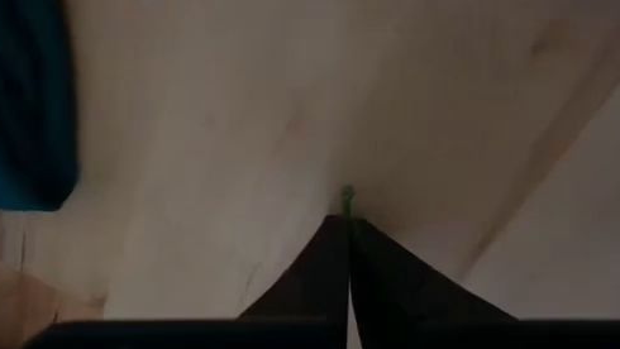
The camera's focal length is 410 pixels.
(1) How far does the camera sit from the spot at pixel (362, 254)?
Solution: The spot at pixel (362, 254) sits about 82 millimetres away.
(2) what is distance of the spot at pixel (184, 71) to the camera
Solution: Depth: 100 millimetres.
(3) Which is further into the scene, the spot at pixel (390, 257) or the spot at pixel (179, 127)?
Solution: That would be the spot at pixel (179, 127).
